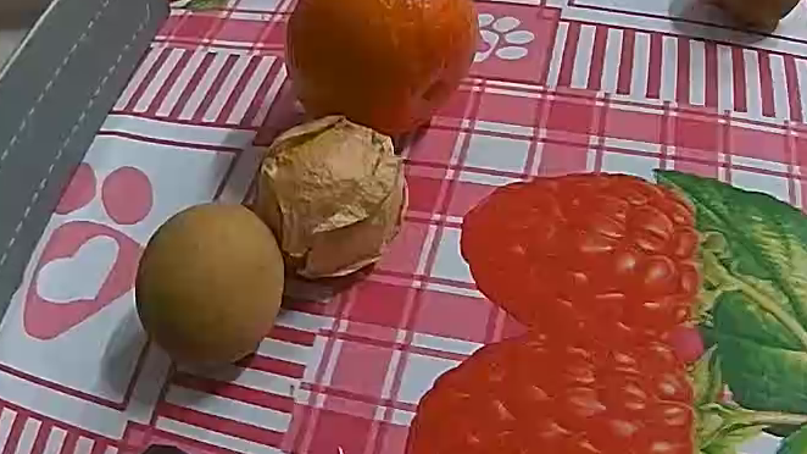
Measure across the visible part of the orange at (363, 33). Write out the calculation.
True size ≈ 3.6 cm
Endpoints: (291, 16), (471, 60)
Apparent size = √((471 − 291)² + (60 − 16)²) = 185 px
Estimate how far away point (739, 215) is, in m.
0.14
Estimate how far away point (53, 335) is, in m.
0.13
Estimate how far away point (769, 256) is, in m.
0.14
